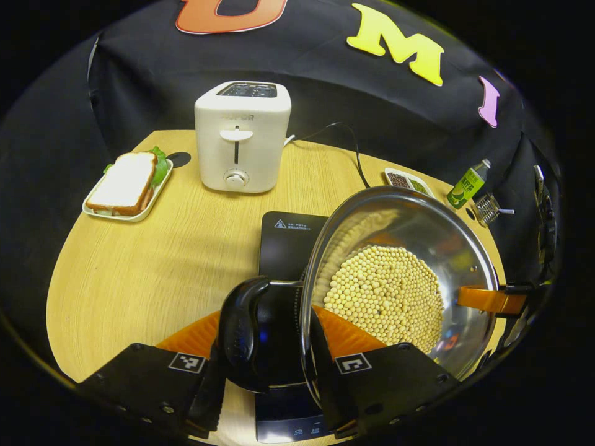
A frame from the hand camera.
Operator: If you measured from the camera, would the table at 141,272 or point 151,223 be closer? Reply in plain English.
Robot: Out of the table at 141,272 and point 151,223, closest to the camera is the table at 141,272.
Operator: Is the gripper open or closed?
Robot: The gripper is closed around the black handle of the pot.
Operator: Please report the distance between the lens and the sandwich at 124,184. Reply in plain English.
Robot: Measured from the camera, the sandwich at 124,184 is 20.1 cm away.
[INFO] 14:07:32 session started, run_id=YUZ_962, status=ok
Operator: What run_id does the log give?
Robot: The run_id in the log is YUZ_962.
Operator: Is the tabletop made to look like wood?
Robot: Yes, light wood.
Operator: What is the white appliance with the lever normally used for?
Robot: It is normally used for toasting slices of bread.
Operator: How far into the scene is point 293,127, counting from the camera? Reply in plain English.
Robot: The camera is separated from point 293,127 by 47.5 cm.
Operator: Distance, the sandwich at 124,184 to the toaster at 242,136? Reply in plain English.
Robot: The distance of the sandwich at 124,184 from the toaster at 242,136 is about 19.1 cm.
